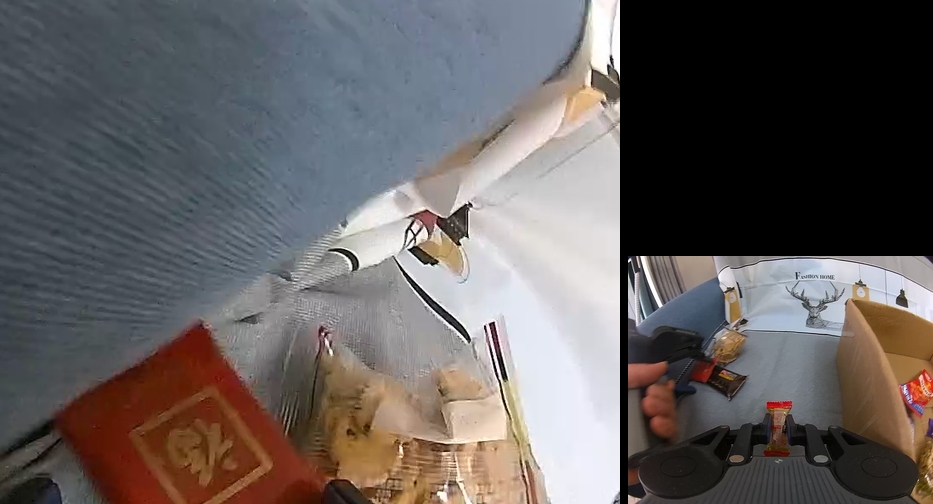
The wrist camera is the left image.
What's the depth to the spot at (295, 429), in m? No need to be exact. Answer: About 0.21 metres.
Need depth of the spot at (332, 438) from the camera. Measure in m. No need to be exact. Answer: About 0.20 metres.
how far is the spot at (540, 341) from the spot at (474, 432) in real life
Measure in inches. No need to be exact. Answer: About 7 inches.
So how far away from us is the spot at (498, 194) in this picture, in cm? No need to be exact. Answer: About 38 centimetres.
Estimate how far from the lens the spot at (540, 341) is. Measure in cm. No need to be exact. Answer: About 35 centimetres.
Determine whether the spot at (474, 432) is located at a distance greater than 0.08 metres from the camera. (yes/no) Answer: Yes.
